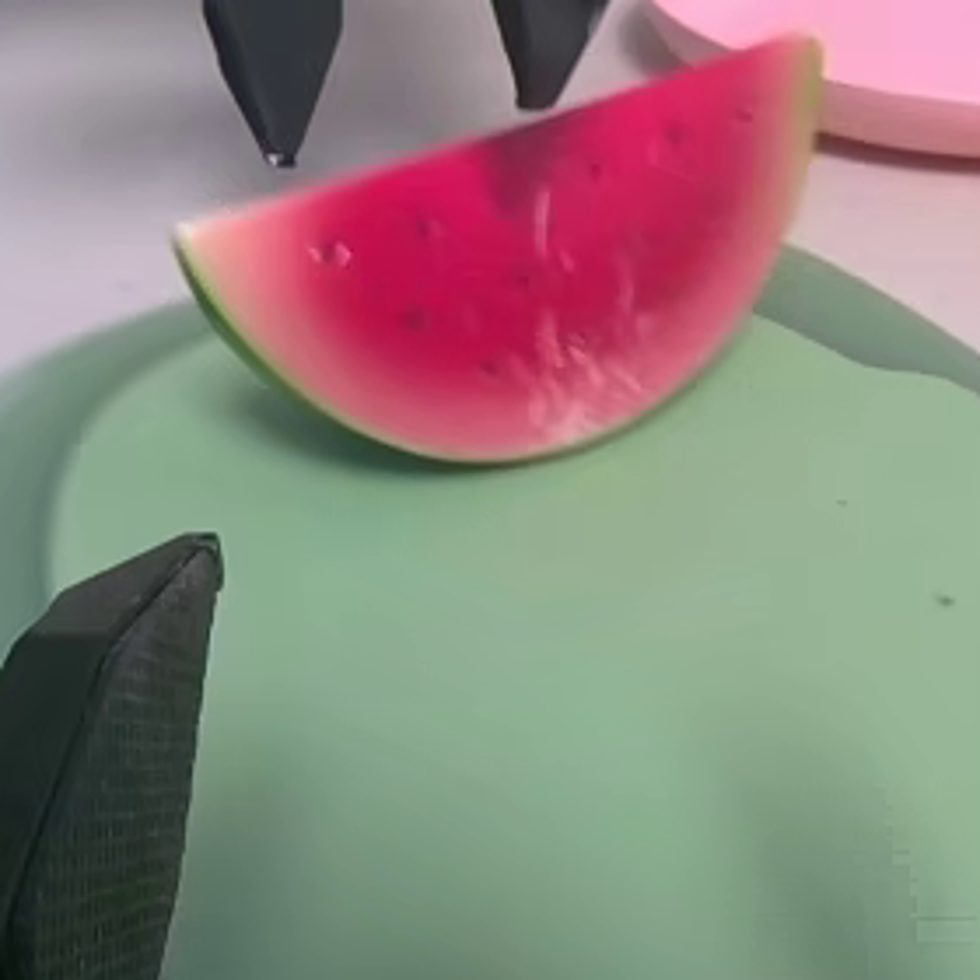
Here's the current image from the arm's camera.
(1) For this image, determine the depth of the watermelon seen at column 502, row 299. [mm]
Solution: It's 235 millimeters away.
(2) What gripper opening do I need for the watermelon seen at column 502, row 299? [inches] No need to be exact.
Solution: Around 2 inches, I'd say.
